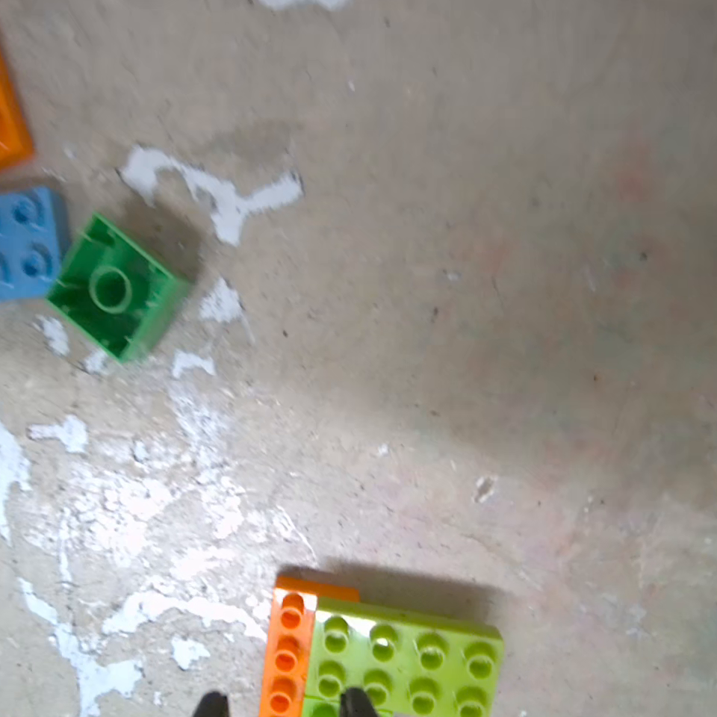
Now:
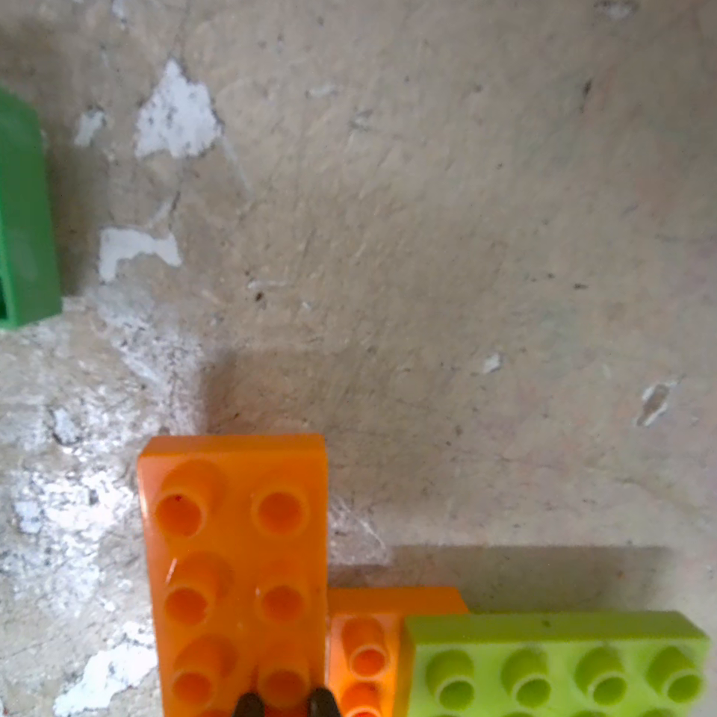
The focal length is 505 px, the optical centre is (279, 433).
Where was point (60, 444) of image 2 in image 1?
[135, 461]
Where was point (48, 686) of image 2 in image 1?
[101, 610]
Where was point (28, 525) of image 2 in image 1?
[110, 505]
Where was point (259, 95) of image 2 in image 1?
[263, 297]
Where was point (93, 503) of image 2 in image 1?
[147, 497]
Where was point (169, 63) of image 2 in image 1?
[221, 279]
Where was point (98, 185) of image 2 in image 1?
[178, 330]
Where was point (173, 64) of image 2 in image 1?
[222, 280]
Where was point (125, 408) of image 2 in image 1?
[174, 446]
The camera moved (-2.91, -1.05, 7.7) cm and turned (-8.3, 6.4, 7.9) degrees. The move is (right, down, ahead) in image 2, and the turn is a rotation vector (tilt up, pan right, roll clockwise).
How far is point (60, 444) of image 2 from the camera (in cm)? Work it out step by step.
Same point in image 1: (135, 461)
Lens distortion: small
Without the rotation = (135, 461) rotated by (8.3, -6.4, -7.9) degrees = (72, 412)
Disparity in y = 412 - 444 = -32 px
Pixels from centre = 412 - 433 = -21 px
Depth = (focal length * move down - pixels from centre * move ahead) / disparity = (505 * (-1.05) - (-21) * 7.7) / (-32) = (-530.25 - (-161.7)) / (-32) = -368.55 / (-32) = 11.5 cm
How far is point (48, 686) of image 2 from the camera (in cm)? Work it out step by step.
Same point in image 1: (101, 610)
Lens distortion: small, but non-square pixels can throw off triangulation
Depth: about 12.6 cm
